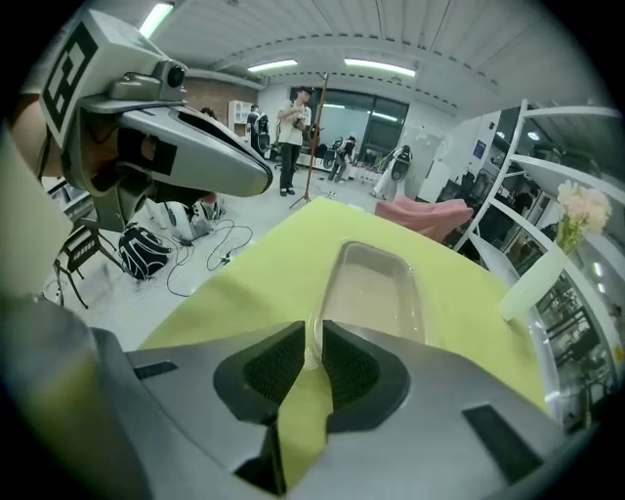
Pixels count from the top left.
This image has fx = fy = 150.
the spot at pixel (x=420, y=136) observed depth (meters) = 2.5
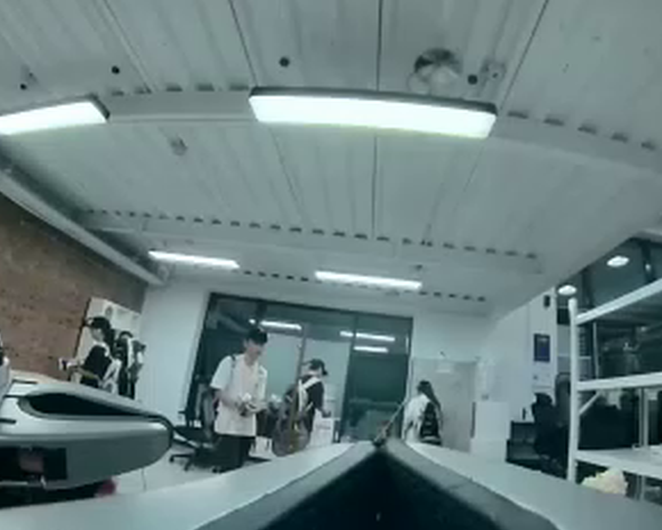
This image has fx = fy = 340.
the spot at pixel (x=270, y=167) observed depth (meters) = 2.8
